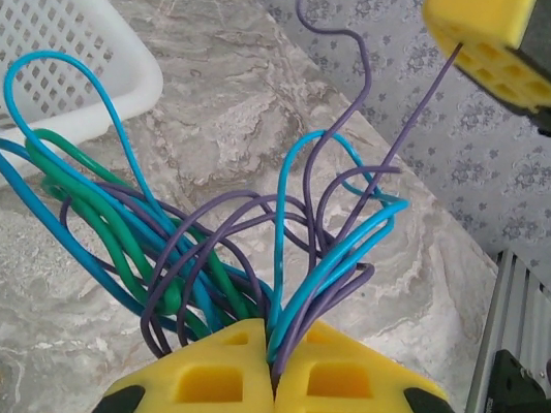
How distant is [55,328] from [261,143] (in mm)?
267

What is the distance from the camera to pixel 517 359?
0.488 meters

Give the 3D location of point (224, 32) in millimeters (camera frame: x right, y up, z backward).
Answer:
(-65, 223, -510)

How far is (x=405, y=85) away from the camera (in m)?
0.617

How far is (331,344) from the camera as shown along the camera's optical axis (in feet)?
0.258

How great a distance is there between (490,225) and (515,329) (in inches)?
6.91

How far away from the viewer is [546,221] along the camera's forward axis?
1.953 ft

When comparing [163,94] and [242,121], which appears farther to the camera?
[242,121]

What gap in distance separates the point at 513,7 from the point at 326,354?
0.432 feet

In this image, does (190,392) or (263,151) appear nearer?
(190,392)

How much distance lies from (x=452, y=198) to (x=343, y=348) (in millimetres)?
638

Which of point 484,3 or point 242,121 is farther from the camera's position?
point 242,121

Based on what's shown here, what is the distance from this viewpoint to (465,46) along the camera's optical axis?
0.514 feet

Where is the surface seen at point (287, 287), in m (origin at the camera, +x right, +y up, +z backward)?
(0.010, -0.069, -0.352)

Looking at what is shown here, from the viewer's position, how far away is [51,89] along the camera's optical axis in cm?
27.6

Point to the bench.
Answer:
[241, 80]

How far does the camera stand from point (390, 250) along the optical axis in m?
0.464

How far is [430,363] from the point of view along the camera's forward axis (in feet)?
1.321
